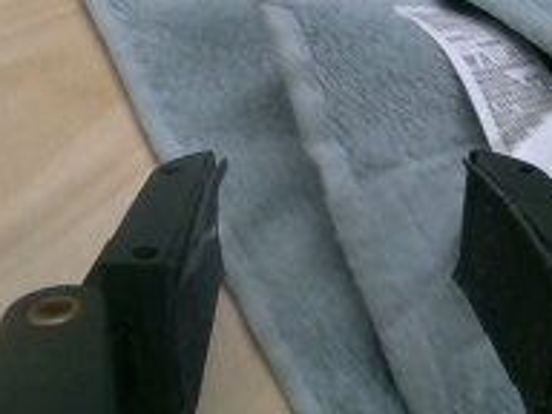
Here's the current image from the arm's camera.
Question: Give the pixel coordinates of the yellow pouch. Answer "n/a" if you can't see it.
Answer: n/a

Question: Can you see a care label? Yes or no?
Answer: yes

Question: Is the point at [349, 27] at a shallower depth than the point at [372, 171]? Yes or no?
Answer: no

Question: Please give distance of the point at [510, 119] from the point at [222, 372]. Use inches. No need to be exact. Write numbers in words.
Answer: three inches

